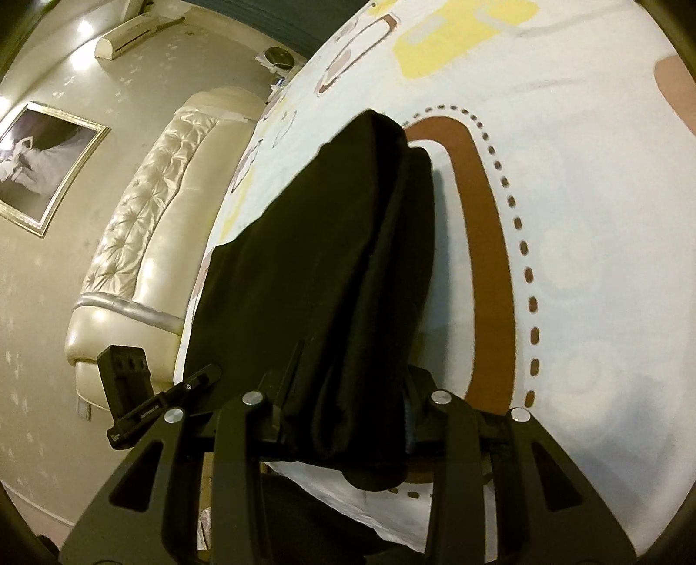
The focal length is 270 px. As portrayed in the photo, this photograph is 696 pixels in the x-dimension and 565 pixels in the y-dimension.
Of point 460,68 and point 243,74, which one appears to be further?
point 243,74

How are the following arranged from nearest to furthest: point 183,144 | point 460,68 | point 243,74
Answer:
point 460,68, point 183,144, point 243,74

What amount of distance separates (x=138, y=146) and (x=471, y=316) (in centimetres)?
206.0

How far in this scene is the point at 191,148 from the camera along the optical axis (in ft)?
3.93

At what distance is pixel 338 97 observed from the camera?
363mm

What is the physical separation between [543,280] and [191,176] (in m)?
1.47

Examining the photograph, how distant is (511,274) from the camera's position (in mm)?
98

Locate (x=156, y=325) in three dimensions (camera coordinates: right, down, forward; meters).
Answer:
(-0.752, 0.179, 0.857)

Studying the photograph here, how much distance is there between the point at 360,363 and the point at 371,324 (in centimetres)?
1.4

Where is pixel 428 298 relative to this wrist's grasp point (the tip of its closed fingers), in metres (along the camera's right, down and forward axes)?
(0.039, -0.027, 0.000)

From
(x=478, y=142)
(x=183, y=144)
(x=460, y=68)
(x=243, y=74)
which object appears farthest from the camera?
(x=243, y=74)

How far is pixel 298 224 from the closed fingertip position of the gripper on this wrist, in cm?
8.0

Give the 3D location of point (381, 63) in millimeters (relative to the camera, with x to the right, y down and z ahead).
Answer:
(48, -308, 287)

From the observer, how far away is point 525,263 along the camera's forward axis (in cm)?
9.3

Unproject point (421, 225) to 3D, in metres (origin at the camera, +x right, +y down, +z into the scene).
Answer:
(0.033, -0.024, 0.115)

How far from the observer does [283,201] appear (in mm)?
183

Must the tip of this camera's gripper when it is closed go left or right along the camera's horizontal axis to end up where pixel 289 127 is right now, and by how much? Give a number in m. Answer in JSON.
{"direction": "left", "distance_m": 0.143}

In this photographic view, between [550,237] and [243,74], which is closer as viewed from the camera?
[550,237]

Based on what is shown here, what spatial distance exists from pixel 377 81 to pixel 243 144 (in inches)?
53.63

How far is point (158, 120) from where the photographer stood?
4.397 ft

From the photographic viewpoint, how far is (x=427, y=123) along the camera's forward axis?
6.69 inches

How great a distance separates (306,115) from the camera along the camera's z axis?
489 mm

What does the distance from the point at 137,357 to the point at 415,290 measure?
35.6 cm

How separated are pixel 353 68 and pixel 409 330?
0.49 meters

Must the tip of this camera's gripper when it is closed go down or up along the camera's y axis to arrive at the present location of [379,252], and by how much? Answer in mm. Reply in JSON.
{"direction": "up", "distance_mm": 47}

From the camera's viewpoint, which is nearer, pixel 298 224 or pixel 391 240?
pixel 391 240

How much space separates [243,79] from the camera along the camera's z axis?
190.0 cm
